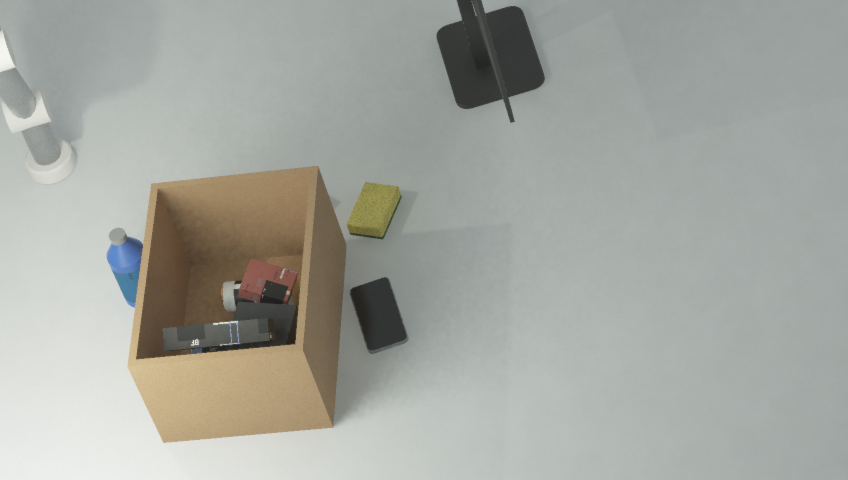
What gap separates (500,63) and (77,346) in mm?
940

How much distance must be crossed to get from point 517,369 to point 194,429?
0.560 metres

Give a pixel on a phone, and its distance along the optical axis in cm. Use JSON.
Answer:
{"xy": [378, 315], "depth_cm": 510.0}

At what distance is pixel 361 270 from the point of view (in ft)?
17.008

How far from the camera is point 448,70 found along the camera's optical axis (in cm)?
543.6

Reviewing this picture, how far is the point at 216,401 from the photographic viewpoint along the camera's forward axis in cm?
493.0

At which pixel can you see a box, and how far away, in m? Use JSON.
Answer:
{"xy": [267, 283], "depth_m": 5.083}

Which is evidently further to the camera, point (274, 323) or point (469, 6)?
point (469, 6)

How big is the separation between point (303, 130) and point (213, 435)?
27.42 inches

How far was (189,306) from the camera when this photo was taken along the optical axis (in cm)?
521.0

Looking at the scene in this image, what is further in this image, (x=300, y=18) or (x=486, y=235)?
(x=300, y=18)

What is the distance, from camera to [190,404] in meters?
4.940

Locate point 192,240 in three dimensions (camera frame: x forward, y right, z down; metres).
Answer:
(5.214, -0.412, 0.001)

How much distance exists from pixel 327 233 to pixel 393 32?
60.7cm

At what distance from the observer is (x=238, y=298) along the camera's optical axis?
5.140 m

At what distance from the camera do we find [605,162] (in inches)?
205.75

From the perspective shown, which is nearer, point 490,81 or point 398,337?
point 398,337

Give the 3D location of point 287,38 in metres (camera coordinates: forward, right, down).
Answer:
(5.591, -0.260, -0.384)

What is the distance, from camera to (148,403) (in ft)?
16.215
